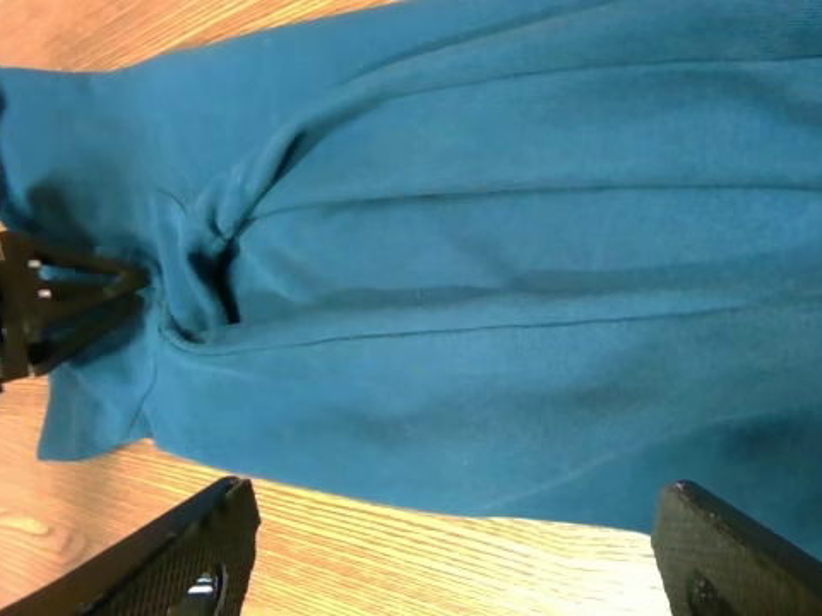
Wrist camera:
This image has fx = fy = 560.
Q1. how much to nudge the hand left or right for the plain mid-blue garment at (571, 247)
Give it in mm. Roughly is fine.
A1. 50 mm to the right

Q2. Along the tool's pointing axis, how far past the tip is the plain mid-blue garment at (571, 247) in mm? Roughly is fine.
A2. 158 mm

